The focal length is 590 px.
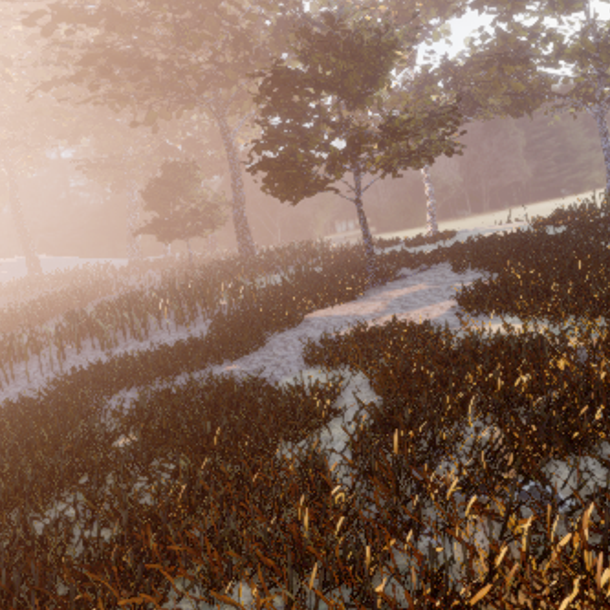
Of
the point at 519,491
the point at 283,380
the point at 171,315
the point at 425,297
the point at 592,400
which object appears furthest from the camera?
the point at 171,315

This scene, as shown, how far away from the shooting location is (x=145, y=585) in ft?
18.5

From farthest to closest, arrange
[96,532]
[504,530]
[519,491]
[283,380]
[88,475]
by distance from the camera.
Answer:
[283,380] → [88,475] → [96,532] → [519,491] → [504,530]

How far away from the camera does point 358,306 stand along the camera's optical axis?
16.6 m

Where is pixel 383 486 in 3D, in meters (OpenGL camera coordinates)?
(0.80, -1.68, -6.10)

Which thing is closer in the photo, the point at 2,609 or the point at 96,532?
the point at 2,609

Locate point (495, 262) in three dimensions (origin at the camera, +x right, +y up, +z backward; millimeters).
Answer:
(5812, 1369, -17458)

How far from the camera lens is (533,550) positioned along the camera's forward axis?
4644mm

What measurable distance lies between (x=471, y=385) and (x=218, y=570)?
414 centimetres

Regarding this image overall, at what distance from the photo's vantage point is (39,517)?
8086 mm

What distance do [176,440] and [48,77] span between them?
4591 cm

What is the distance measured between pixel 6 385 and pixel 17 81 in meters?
36.8

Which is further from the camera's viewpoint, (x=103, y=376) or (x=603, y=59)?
(x=603, y=59)

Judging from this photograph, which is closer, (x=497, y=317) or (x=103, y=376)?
(x=497, y=317)

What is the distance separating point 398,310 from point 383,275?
15.9 ft

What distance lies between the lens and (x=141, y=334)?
68.5 ft

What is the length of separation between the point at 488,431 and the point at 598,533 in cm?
184

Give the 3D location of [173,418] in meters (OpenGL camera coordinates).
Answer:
(-2.14, -1.75, -10.48)

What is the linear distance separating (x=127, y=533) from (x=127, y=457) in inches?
83.2

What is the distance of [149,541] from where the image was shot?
621cm

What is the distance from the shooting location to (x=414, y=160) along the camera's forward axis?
698 inches

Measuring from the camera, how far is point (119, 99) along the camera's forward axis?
2916cm

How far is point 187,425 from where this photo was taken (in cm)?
987
